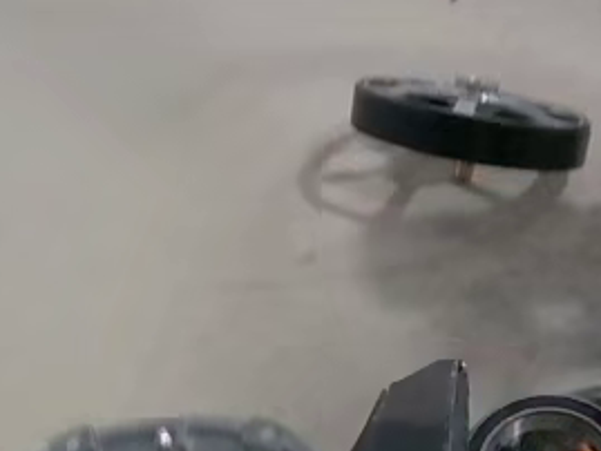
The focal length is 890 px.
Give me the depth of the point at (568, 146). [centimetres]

28cm

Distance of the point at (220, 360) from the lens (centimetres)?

23cm

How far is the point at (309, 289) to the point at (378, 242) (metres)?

0.03m

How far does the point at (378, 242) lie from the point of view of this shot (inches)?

11in

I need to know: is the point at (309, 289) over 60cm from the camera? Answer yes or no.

no

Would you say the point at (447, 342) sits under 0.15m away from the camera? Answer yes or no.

no

